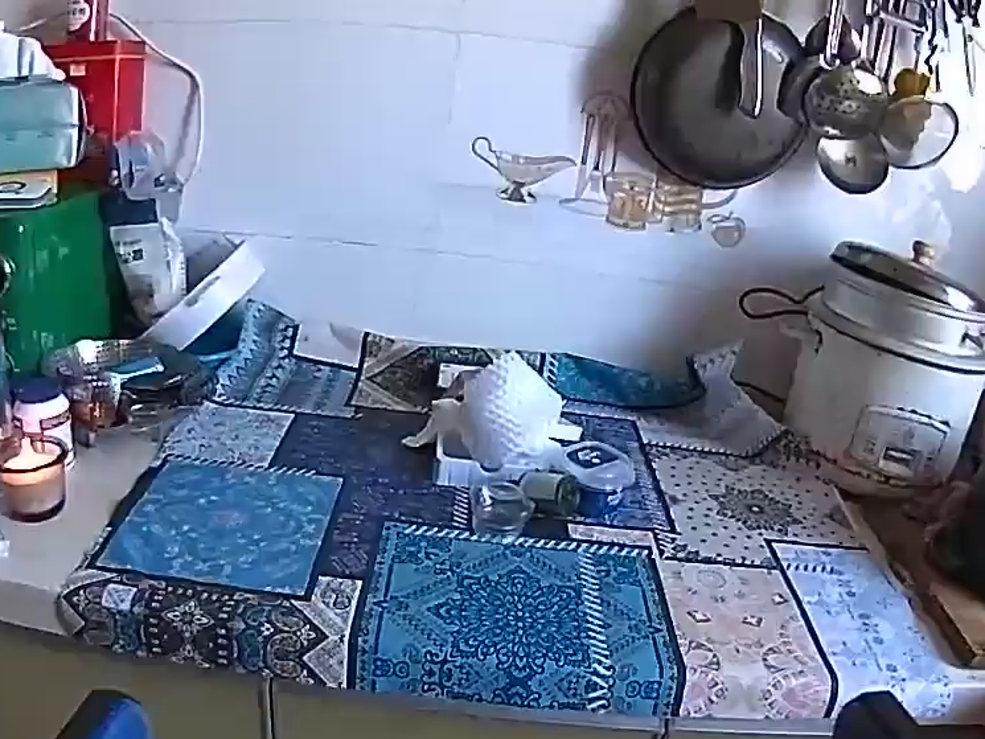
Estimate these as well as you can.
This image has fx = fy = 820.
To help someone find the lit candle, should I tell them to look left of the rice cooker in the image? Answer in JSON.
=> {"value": "yes"}
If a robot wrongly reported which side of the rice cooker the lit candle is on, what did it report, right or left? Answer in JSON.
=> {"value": "right"}
